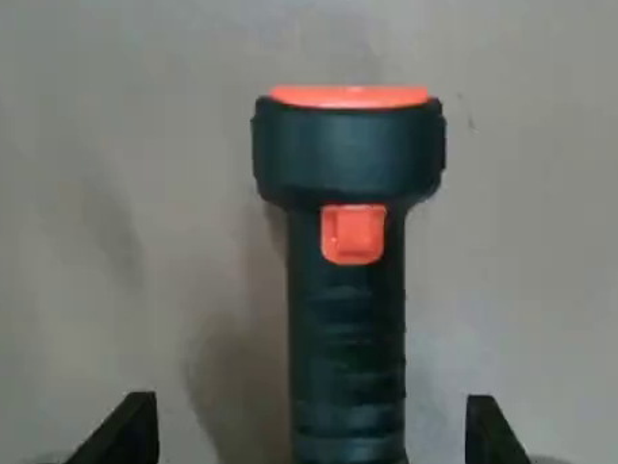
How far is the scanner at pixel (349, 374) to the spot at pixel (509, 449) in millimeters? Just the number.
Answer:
41
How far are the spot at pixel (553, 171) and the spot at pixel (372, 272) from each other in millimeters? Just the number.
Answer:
101
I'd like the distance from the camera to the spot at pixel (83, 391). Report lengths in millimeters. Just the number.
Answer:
201
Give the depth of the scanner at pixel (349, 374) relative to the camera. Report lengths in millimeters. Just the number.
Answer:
132
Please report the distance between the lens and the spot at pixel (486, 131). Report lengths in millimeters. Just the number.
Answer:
184
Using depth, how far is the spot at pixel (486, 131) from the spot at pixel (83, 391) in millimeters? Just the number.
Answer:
177
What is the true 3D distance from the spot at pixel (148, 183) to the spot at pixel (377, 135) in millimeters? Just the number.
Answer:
99
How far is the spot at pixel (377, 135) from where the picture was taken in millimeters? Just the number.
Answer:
117
